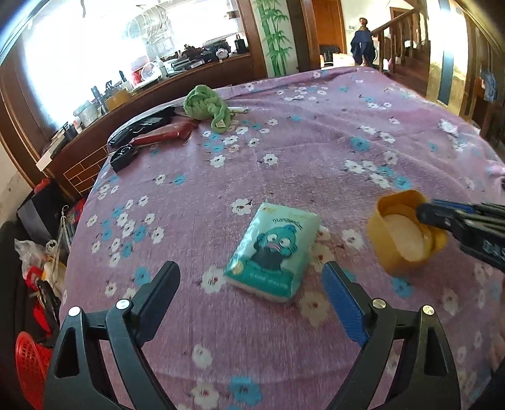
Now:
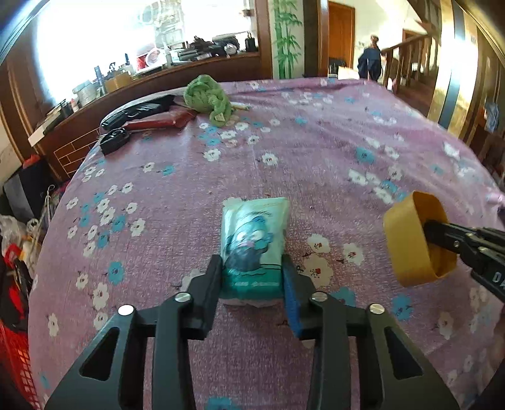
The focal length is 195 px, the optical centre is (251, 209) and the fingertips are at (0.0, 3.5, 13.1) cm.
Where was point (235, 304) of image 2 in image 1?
[250, 290]
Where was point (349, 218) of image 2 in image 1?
[347, 206]
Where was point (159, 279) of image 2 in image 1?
[182, 278]
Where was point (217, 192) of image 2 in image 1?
[226, 196]
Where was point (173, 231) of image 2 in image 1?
[190, 235]
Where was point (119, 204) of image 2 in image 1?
[138, 216]
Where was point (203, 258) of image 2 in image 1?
[218, 255]
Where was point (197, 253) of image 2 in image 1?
[213, 252]
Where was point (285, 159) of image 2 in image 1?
[285, 157]
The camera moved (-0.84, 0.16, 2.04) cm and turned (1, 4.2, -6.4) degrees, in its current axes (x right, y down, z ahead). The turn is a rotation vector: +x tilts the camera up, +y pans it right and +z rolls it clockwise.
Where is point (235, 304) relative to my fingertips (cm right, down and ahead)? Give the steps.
Match in image 1: (250, 290)
Lens distortion: small
With the camera's turn undone = (250, 290) rotated by (-1, -4.2, 6.4) degrees = (226, 293)
Shift in y = 293 − 304 = -11 px
Pixels from centre = 293 − 209 = 84 px
Depth = (focal length × move down − pixels from centre × move ahead) / shift = (195 × 0.16 − 84 × 2.04) / (-11) = (31.2 − 171.36) / (-11) = -140.16 / (-11) = 12.7 cm
Right of the camera ≈ -1.1 cm
Down from the camera ≈ 6.7 cm
Offset = (right, down, depth) − fingertips = (-1.1, 6.7, 12.7) − (0.0, 3.5, 13.1) = (-1.1, 3.2, -0.4) cm
Between the fingers? no
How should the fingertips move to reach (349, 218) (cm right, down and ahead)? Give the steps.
Match in image 1: (347, 206)
Lens distortion: small
With the camera's turn undone = (347, 206) rotated by (-1, -4.2, 6.4) degrees = (329, 219)
Shift in x = 329 − 349 = -20 px
Pixels from centre = 329 − 251 = 78 px
Depth = (focal length × move right − pixels from centre × move ahead) / shift = (195 × (-0.84) − 78 × 2.04) / (-20) = (-163.8 − 159.12) / (-20) = -322.92 / (-20) = 16.1 cm
Right of the camera ≈ 8.9 cm
Down from the camera ≈ 0.8 cm
Offset = (right, down, depth) − fingertips = (8.9, 0.8, 16.1) − (0.0, 3.5, 13.1) = (8.9, -2.7, 3.0) cm
Between the fingers? no
